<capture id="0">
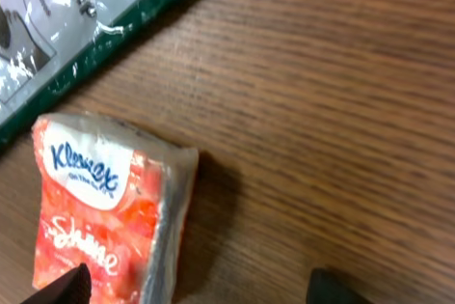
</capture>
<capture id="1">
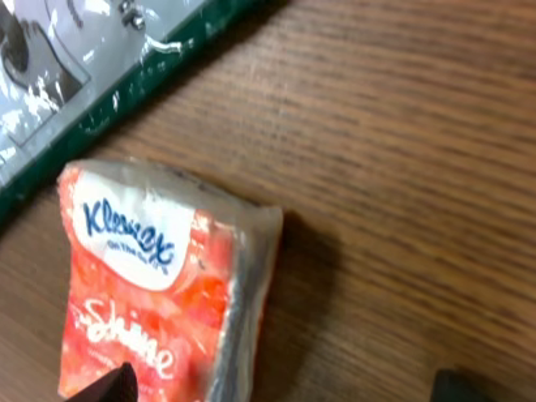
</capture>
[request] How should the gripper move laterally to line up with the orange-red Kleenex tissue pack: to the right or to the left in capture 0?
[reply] left
